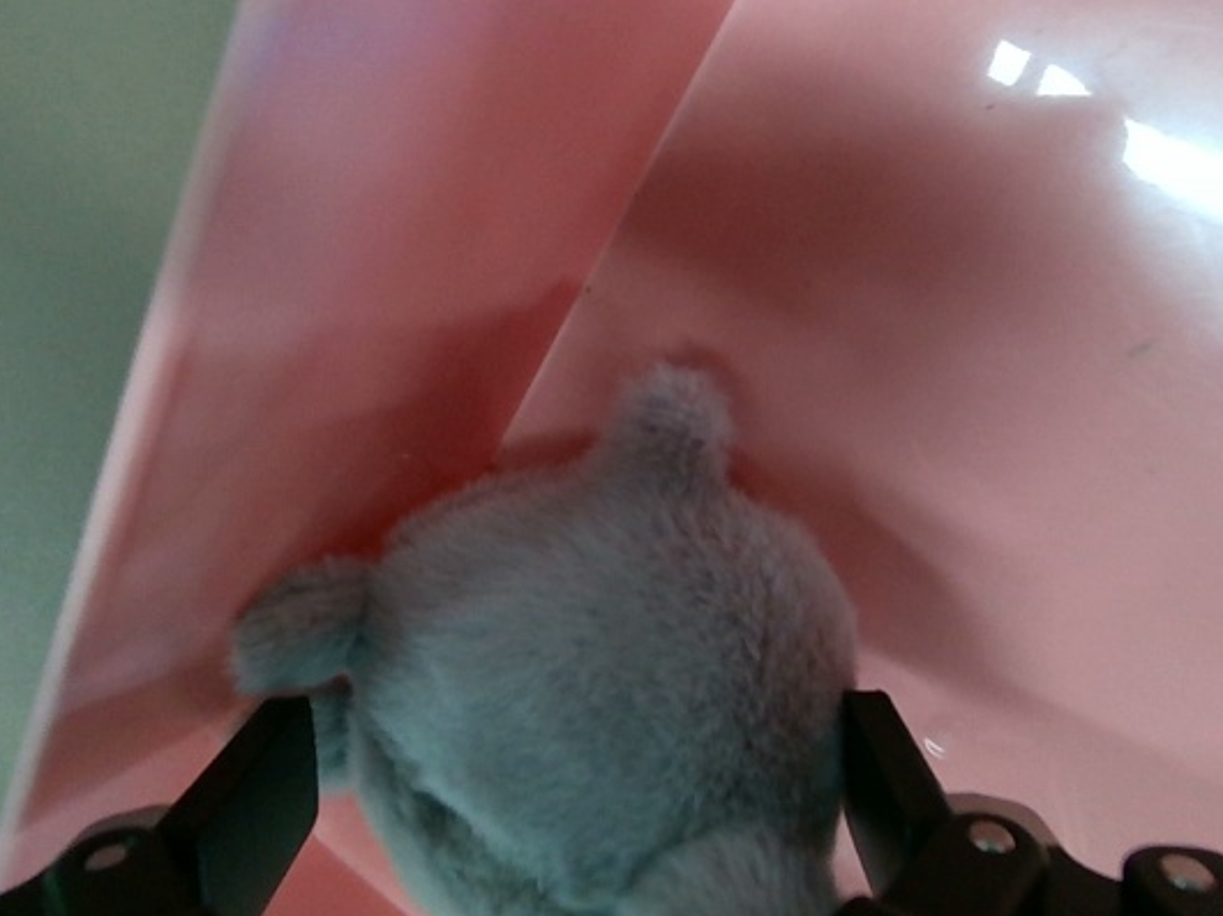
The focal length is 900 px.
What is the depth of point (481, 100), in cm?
11.6
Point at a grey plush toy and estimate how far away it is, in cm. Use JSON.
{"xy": [575, 714], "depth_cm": 12.9}
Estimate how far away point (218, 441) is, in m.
0.114
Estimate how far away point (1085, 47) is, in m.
0.140
